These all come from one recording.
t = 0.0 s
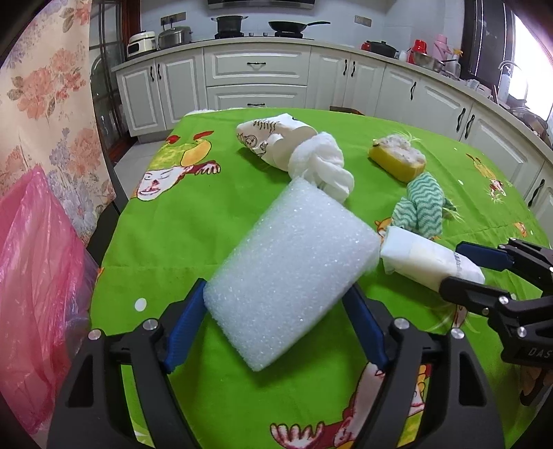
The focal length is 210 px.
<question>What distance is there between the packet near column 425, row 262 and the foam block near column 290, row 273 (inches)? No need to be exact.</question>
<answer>4</answer>
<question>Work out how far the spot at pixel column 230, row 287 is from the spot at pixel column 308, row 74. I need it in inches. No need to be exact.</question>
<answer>63</answer>
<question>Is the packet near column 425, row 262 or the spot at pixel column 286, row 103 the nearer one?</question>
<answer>packet near column 425, row 262</answer>
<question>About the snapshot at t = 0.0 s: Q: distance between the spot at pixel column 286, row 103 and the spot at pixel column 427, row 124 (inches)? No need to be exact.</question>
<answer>39</answer>
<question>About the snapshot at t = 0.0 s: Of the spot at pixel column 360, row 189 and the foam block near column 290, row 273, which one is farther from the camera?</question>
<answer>spot at pixel column 360, row 189</answer>
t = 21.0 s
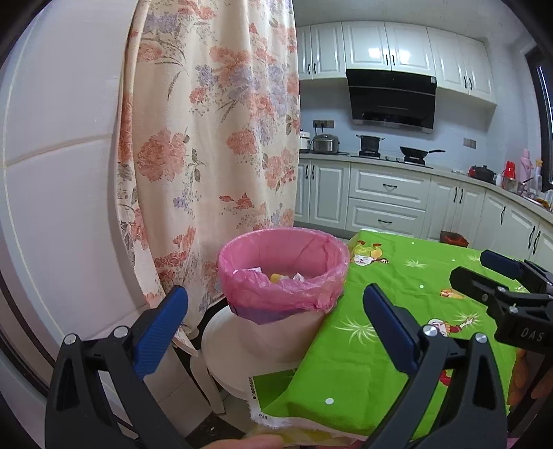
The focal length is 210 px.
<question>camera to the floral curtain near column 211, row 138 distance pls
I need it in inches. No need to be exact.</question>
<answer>18</answer>
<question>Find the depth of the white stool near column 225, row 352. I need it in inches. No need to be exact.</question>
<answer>16</answer>
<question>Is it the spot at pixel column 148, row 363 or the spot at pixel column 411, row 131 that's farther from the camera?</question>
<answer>spot at pixel column 411, row 131</answer>
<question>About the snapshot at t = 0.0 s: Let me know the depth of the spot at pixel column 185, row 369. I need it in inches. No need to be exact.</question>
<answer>4</answer>
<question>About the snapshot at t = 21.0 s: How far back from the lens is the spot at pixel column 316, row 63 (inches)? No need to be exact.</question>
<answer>67</answer>
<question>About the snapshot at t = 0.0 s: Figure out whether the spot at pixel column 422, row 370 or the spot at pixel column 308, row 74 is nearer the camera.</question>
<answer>spot at pixel column 422, row 370</answer>
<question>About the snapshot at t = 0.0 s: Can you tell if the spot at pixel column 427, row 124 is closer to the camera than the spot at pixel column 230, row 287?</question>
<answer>No.</answer>
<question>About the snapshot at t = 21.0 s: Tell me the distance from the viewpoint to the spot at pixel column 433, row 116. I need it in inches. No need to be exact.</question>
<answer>58</answer>
